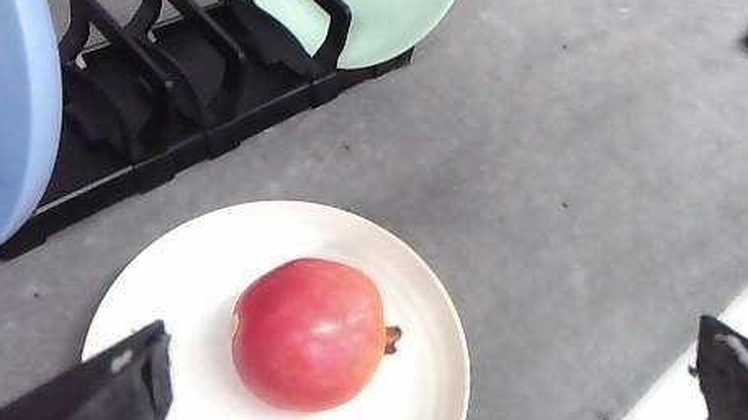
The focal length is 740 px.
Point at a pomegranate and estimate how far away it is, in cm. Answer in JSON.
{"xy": [310, 334], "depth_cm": 36.6}
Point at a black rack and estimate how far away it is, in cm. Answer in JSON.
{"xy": [169, 93], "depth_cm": 44.4}
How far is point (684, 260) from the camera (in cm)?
55.2
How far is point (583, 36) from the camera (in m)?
0.703
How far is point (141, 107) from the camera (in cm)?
50.2
